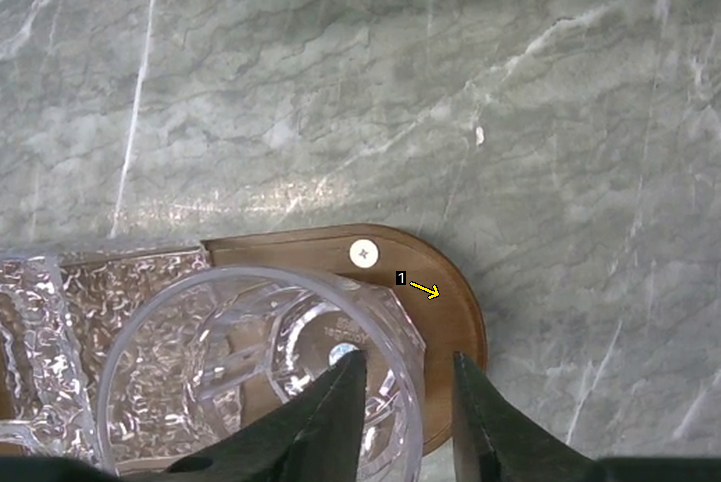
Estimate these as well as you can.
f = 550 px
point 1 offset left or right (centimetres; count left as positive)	-1
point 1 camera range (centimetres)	22
